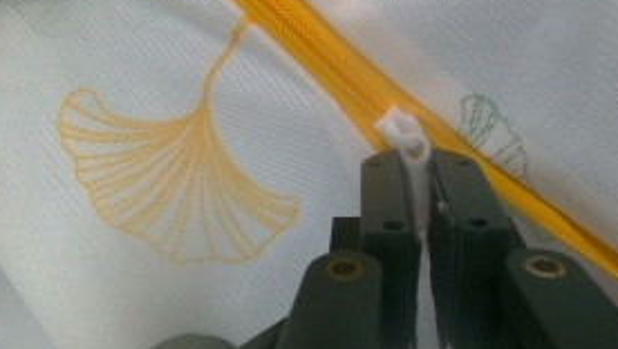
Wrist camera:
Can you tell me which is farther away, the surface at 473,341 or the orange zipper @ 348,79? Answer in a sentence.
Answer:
For the surface at 473,341 versus the orange zipper @ 348,79, the deeper object is the orange zipper @ 348,79.
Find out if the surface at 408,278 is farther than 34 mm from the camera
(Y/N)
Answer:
Y
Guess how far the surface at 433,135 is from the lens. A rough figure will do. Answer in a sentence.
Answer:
Along the camera's viewing axis, the surface at 433,135 is 12 cm out.
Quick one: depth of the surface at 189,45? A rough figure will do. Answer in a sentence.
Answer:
The camera is separated from the surface at 189,45 by 14 cm.
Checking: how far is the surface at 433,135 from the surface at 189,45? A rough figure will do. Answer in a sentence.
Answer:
The distance separating the surface at 433,135 and the surface at 189,45 is roughly 7 cm.
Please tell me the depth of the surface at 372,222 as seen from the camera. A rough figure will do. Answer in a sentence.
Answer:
The distance between the lens and the surface at 372,222 is 8 cm.
